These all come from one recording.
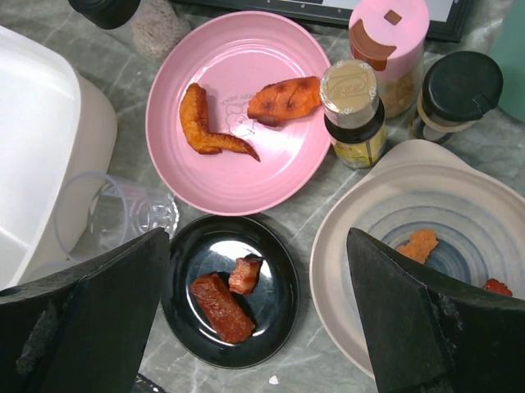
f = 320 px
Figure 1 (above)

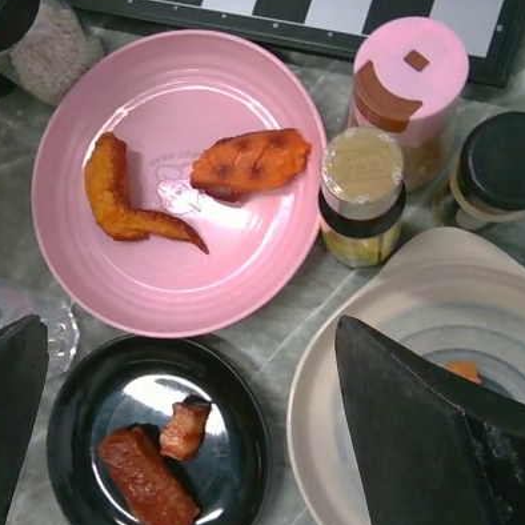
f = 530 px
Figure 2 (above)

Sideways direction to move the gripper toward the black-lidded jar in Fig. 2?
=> left
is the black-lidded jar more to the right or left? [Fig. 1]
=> right
